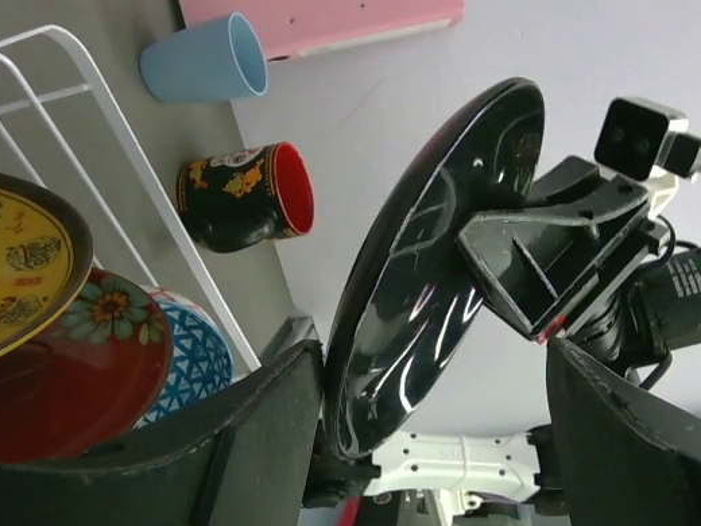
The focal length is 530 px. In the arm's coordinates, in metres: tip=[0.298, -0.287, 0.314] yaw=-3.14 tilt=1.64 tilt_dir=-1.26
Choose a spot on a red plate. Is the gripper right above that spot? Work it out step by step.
Red plate: pixel (76, 387)
Where the gripper would land: (350, 364)
Gap right in the picture ≈ 0.038 m (measured in the arm's xy plane; from this camera angle, the point appears left of the landing spot)
Gap up in the picture ≈ 0.072 m (measured in the arm's xy plane; from this camera angle, the point appears below the landing spot)
Picture right, in the arm's axes = (cos(yaw), sin(yaw)) = (cos(-3.14), sin(-3.14)) = (-1.000, -0.002)
Picture up, in the arm's axes = (-sin(yaw), cos(yaw)) = (0.002, -1.000)
Move = gap right × picture right + gap up × picture up = 0.038 × (-1.000, -0.002) + 0.072 × (0.002, -1.000) = (-0.038, -0.072) m
Target = tip + move = (0.298, -0.287) + (-0.038, -0.072) = (0.260, -0.359) m
Length of the move = √((-0.038)² + (-0.072)²) = 0.081 m
Lined up (within 0.02 m)? 0.081 ≥ 0.02, so no
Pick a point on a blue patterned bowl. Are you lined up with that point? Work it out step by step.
Blue patterned bowl: pixel (201, 371)
Where the gripper would land: (350, 364)
Gap right in the picture ≈ 0.094 m (measured in the arm's xy plane; from this camera angle, the point appears left of the landing spot)
Gap up in the picture ≈ 0.144 m
Picture right, in the arm's axes = (cos(yaw), sin(yaw)) = (cos(-3.14), sin(-3.14)) = (-1.000, -0.002)
Picture up, in the arm's axes = (-sin(yaw), cos(yaw)) = (0.002, -1.000)
Move = gap right × picture right + gap up × picture up = 0.094 × (-1.000, -0.002) + 0.144 × (0.002, -1.000) = (-0.094, -0.144) m
Target = tip + move = (0.298, -0.287) + (-0.094, -0.144) = (0.204, -0.431) m
Length of the move = √((-0.094)² + (-0.144)²) = 0.172 m
Lined up (within 0.02 m)? 0.172 ≥ 0.02, so no
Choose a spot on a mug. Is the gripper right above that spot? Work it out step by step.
Mug: pixel (243, 198)
Where the gripper would land: (350, 364)
Gap right in the picture ≈ 0.061 m (measured in the arm's xy plane; from this camera angle, the point appears left of the landing spot)
Gap up in the picture ≈ 0.376 m
Picture right, in the arm's axes = (cos(yaw), sin(yaw)) = (cos(-3.14), sin(-3.14)) = (-1.000, -0.002)
Picture up, in the arm's axes = (-sin(yaw), cos(yaw)) = (0.002, -1.000)
Move = gap right × picture right + gap up × picture up = 0.061 × (-1.000, -0.002) + 0.376 × (0.002, -1.000) = (-0.060, -0.376) m
Target = tip + move = (0.298, -0.287) + (-0.060, -0.376) = (0.238, -0.663) m
Length of the move = √((-0.060)² + (-0.376)²) = 0.381 m
Lined up (within 0.02 m)? 0.381 ≥ 0.02, so no
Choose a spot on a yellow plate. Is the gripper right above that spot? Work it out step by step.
Yellow plate: pixel (39, 236)
Where the gripper would land: (350, 364)
Gap right in the picture ≈ -0.030 m
Gap up in the picture ≈ 0.105 m
Picture right, in the arm's axes = (cos(yaw), sin(yaw)) = (cos(-3.14), sin(-3.14)) = (-1.000, -0.002)
Picture up, in the arm's axes = (-sin(yaw), cos(yaw)) = (0.002, -1.000)
Move = gap right × picture right + gap up × picture up = -0.030 × (-1.000, -0.002) + 0.105 × (0.002, -1.000) = (0.030, -0.105) m
Target = tip + move = (0.298, -0.287) + (0.030, -0.105) = (0.328, -0.392) m
Length of the move = √(0.030² + (-0.105)²) = 0.109 m
Lined up (within 0.02 m)? 0.109 ≥ 0.02, so no
